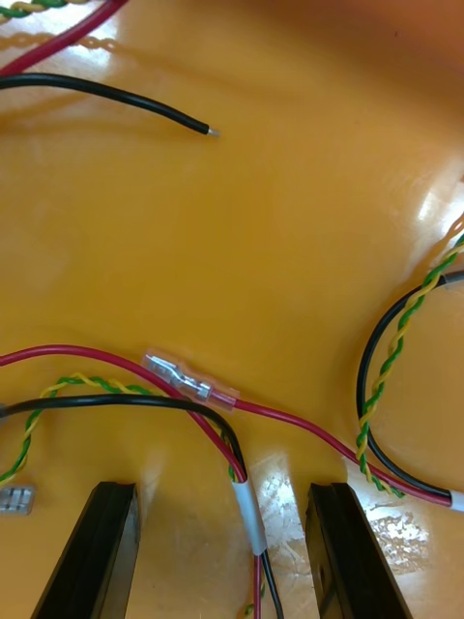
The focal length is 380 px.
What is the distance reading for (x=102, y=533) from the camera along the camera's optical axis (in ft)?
0.268

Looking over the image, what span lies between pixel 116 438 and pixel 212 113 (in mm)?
77

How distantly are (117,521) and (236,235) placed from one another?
0.069 m

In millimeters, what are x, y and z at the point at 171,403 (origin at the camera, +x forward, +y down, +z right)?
(88, 22, -12)

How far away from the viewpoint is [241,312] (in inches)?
3.35

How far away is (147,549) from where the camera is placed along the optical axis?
4.16 inches

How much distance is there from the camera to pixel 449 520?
0.101m

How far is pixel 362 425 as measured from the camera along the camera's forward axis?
0.084 metres

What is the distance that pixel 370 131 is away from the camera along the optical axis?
0.244ft

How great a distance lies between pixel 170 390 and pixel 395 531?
2.91 inches

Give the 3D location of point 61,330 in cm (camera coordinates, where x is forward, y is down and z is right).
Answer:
(8.7, 0.5, -3.7)

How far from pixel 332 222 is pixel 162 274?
37 mm

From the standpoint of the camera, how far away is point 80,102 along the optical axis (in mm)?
73

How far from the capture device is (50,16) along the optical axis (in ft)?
0.224
